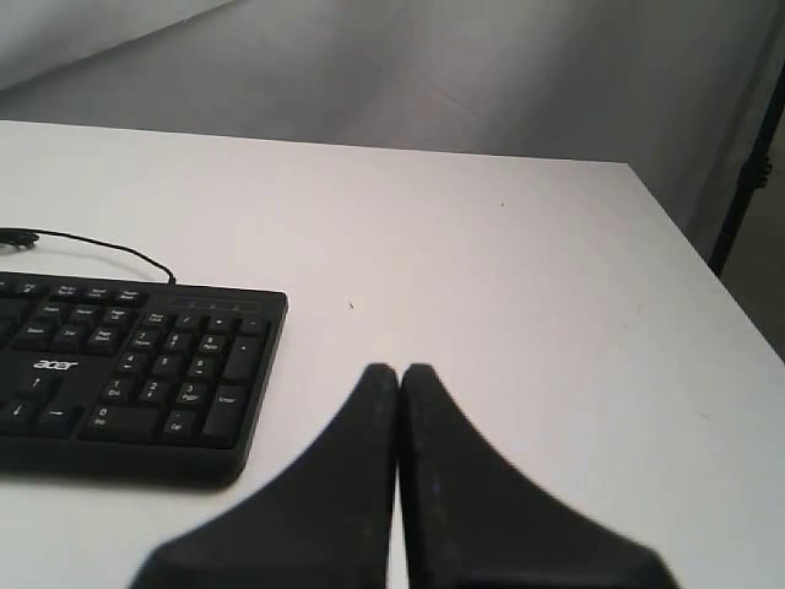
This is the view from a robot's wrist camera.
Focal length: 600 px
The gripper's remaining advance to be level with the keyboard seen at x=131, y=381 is 0.187 m.
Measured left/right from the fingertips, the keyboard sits 0.140 m to the left.
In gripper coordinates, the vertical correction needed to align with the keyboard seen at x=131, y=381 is 0.097 m down.
